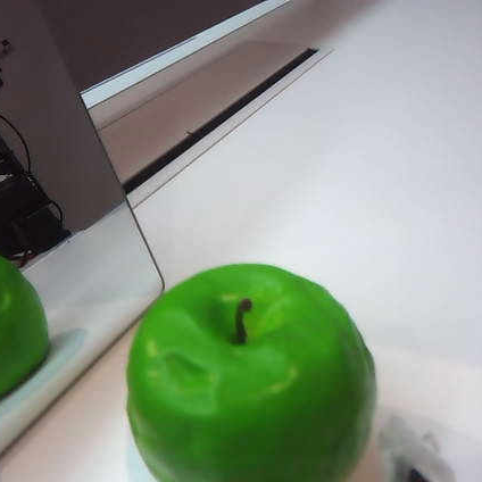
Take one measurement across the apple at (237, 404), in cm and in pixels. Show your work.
Physical size ≈ 7.5 cm
Endpoints: (126, 404), (374, 404)
Size in the image = 374 − 126 = 248 px
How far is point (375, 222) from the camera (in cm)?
31.2
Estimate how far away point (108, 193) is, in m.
0.238
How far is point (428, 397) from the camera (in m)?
0.210
